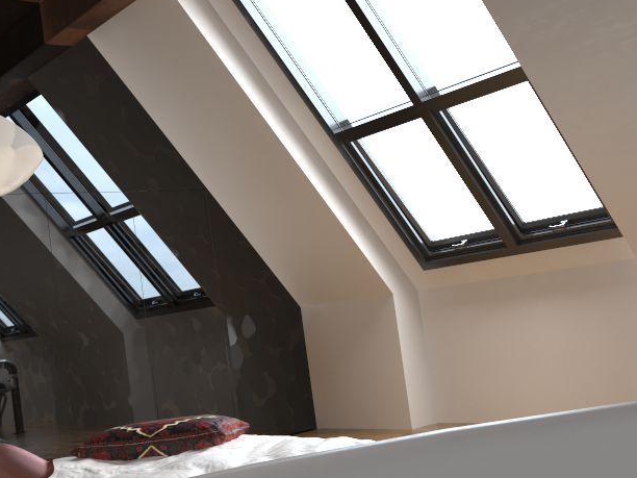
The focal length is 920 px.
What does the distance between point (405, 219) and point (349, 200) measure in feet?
1.42

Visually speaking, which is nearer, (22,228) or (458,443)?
(458,443)

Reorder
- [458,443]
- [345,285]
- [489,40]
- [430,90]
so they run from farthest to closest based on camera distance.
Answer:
1. [345,285]
2. [430,90]
3. [489,40]
4. [458,443]

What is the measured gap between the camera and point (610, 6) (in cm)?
436

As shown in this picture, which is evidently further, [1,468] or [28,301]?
[28,301]

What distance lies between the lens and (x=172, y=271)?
6890mm

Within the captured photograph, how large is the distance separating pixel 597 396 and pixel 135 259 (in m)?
3.33

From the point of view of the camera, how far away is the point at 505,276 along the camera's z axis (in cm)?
633

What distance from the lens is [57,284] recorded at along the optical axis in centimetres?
630

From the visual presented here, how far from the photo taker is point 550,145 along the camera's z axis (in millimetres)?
5473

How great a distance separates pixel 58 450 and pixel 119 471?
2.43 meters

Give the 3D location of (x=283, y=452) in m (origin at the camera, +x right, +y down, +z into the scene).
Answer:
(-0.14, 0.86, 3.68)

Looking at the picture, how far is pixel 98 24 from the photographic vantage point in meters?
6.27

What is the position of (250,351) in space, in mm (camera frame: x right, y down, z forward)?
(-536, 884, 7236)

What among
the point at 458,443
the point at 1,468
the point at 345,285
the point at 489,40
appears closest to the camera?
the point at 458,443

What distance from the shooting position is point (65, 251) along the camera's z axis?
20.9ft

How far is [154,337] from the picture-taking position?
6711mm

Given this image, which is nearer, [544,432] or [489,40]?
[544,432]

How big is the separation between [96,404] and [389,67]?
3026mm

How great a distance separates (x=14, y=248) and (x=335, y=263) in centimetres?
231

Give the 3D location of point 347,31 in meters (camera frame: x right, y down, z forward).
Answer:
(0.18, -1.28, 5.72)

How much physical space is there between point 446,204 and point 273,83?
1.44 m

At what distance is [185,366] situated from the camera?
684 cm
